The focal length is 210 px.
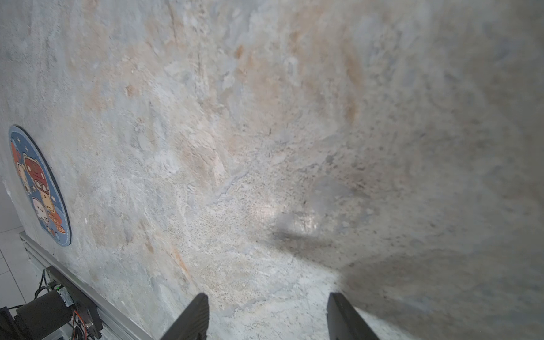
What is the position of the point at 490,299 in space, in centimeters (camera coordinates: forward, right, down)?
(7.0, 7.5, 4.1)

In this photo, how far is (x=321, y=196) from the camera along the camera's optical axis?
0.092 meters

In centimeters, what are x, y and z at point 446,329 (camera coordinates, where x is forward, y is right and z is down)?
(7.8, 6.8, 5.8)

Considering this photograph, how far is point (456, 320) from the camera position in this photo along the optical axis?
0.076m

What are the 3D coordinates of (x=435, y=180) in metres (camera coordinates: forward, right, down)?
(0.070, 0.055, 0.004)

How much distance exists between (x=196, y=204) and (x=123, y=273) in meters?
0.183

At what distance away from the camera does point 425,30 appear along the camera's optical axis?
6.4 centimetres

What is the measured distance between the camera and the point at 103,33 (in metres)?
0.141

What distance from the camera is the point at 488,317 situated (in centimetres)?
7.1

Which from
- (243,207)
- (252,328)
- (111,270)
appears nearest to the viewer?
(243,207)

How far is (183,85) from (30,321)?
48.6 cm

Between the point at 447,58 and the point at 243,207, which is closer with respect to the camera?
the point at 447,58

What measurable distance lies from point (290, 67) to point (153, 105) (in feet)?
0.318

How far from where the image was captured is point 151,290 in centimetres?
20.8

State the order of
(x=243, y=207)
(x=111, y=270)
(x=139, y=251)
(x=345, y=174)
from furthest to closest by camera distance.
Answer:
(x=111, y=270), (x=139, y=251), (x=243, y=207), (x=345, y=174)

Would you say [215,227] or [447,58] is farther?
[215,227]

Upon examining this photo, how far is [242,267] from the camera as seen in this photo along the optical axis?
128 millimetres

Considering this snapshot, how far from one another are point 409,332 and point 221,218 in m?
0.107

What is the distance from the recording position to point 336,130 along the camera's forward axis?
8.2 centimetres

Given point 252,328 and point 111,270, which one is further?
point 111,270

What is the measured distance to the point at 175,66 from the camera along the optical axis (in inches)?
4.56

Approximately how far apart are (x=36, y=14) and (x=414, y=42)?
28.5 cm

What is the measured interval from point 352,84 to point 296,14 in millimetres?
32
